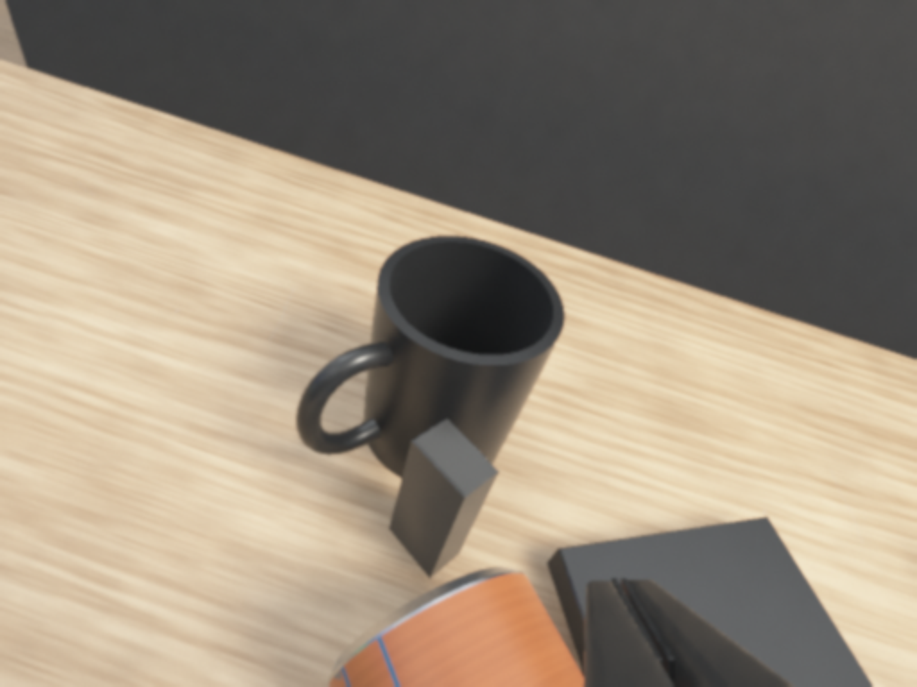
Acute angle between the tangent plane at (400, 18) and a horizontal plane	90°
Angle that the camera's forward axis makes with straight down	45°
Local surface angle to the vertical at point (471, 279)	1°
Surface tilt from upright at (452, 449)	90°
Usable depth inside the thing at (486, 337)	3 inches
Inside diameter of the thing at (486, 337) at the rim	3 inches
